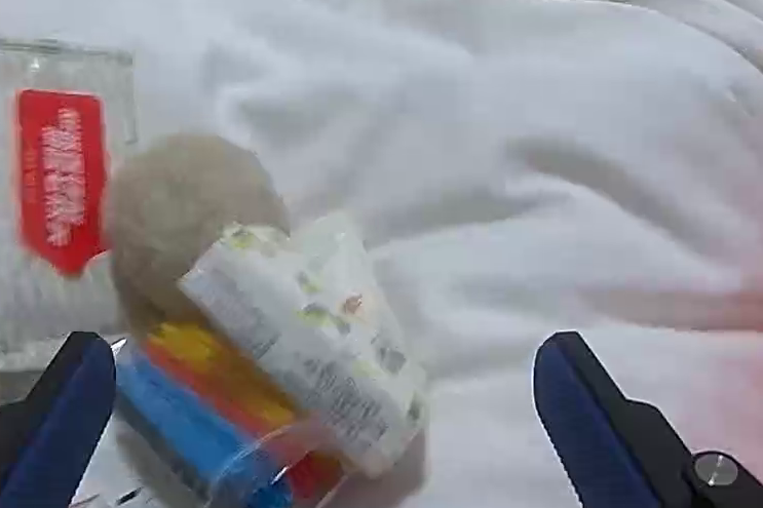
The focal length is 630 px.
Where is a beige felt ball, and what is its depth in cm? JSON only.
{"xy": [185, 212], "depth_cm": 20.7}
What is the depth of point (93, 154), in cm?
25.2
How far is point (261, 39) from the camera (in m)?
0.32
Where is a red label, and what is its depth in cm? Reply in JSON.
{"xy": [51, 187], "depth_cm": 23.5}
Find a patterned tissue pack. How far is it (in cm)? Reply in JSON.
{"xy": [318, 330], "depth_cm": 15.5}
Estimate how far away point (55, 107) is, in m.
0.25
